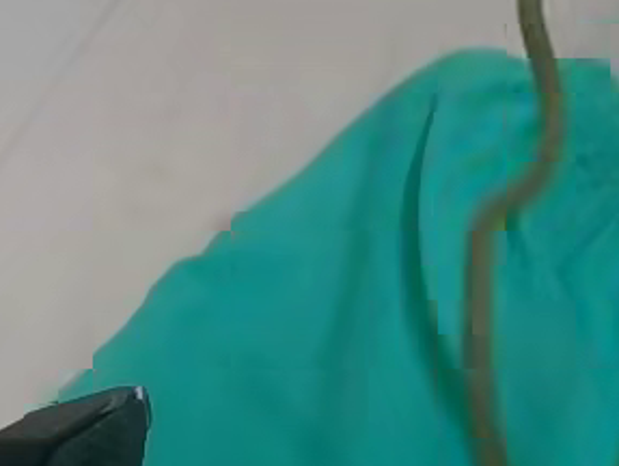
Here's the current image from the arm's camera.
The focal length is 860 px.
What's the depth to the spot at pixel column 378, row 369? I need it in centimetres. 22.7
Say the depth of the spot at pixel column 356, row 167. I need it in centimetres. 27.5
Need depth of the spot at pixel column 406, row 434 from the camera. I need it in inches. 8.4
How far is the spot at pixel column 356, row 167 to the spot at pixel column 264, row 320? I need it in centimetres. 6.5
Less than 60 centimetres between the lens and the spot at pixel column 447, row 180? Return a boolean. True
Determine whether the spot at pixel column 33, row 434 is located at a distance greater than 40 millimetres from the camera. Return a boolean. True
